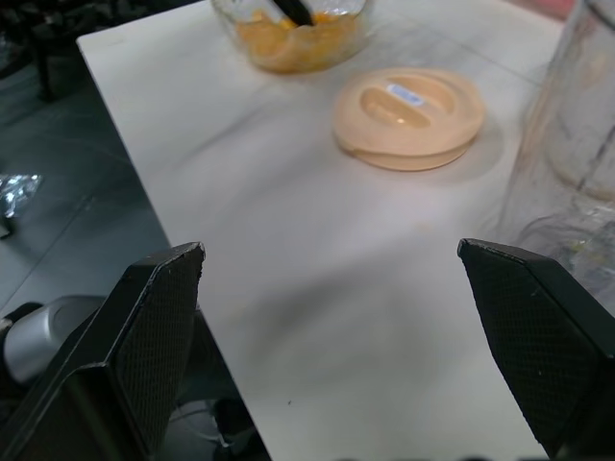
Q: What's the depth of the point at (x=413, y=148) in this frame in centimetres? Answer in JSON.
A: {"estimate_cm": 31.4}
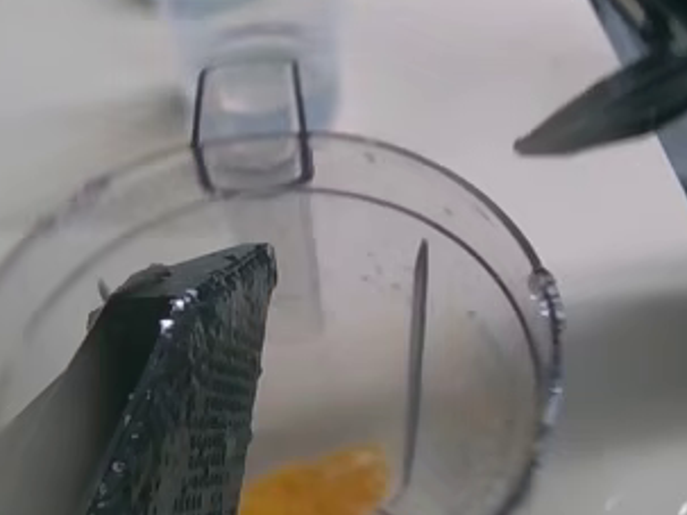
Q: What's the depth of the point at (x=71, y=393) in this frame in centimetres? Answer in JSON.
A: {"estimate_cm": 7.0}
